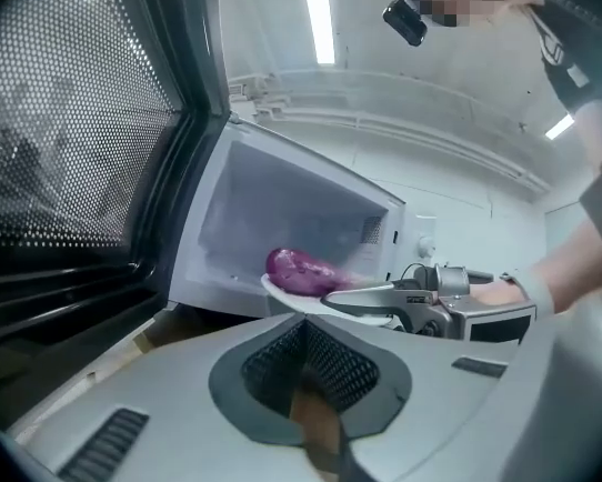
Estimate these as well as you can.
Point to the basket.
Can't see any basket

Estimate depth: the spot at (178, 241). Roughly is fine. Say it as you would aloud.
Six inches

How far is the spot at (257, 202) to the eggplant @ (303, 273)? Roughly is fine. Say it as you would aloud.
Thirteen inches

How far away does the spot at (380, 369) sit from the point where this was shot? Roughly is fine. Say it as you would aloud.
Two inches

